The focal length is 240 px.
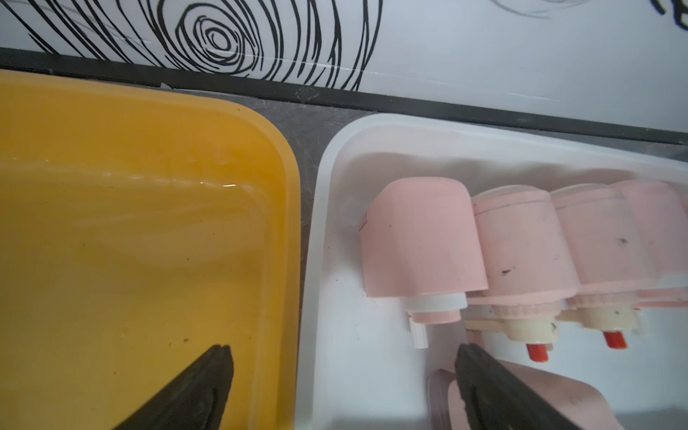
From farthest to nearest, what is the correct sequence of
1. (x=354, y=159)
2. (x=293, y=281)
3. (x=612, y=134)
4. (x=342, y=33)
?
1. (x=612, y=134)
2. (x=342, y=33)
3. (x=354, y=159)
4. (x=293, y=281)

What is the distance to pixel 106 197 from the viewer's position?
0.18 m

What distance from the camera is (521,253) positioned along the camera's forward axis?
133mm

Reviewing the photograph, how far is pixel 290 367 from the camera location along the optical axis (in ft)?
0.35

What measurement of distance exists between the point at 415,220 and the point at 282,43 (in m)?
0.22

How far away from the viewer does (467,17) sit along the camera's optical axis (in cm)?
22.5

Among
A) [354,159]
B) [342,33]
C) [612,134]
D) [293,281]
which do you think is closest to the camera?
[293,281]

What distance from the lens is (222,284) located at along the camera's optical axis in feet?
0.57

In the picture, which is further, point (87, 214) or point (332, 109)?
point (332, 109)

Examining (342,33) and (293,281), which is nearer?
(293,281)

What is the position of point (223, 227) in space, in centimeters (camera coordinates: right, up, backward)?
(-9.2, -0.9, -18.5)

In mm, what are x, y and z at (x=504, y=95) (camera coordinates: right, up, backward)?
(197, 138, -299)

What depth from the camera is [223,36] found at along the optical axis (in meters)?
0.23

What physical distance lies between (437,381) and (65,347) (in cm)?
24.8

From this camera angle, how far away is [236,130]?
149 mm

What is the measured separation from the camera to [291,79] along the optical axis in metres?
0.27

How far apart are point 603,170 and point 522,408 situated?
0.727 ft

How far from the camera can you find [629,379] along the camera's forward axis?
8.22 inches

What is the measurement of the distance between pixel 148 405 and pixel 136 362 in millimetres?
126

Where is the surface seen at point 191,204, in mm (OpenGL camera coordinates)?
(-117, 7, -185)

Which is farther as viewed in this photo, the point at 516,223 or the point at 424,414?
the point at 424,414

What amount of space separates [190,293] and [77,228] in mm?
90

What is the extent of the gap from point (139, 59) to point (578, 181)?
1.381 ft
